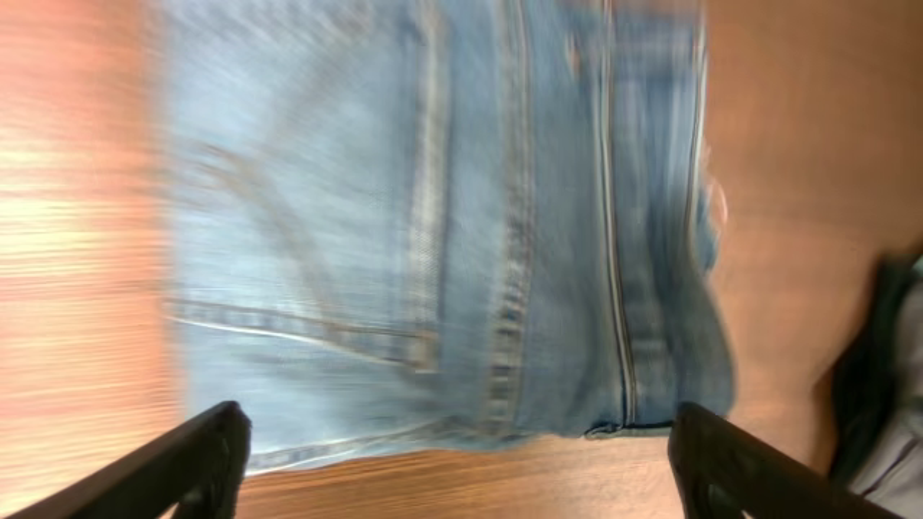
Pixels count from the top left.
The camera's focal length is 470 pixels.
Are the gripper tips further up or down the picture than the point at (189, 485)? Up.
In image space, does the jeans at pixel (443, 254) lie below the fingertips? No.
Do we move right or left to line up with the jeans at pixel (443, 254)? Left.
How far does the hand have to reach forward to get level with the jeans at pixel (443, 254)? Roughly 0.16 m.
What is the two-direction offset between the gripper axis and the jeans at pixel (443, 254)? Left by 0.01 m / down by 0.04 m.
